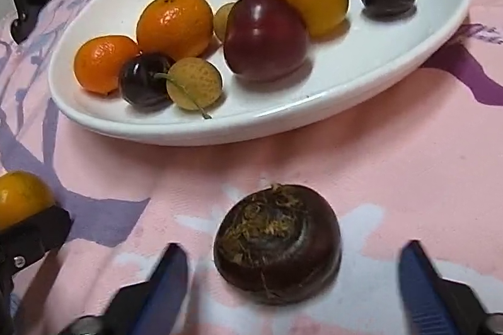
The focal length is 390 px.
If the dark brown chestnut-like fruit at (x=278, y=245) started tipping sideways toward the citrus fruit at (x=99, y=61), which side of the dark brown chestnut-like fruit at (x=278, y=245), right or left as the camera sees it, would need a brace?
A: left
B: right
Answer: A
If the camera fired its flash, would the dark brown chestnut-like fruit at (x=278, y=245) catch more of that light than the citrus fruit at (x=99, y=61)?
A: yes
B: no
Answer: A
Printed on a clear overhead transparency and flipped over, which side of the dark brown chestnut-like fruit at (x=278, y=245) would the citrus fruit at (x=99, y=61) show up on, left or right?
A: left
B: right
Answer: B
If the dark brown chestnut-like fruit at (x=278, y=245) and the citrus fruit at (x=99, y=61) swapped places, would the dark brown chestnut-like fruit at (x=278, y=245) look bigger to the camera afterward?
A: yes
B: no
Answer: B
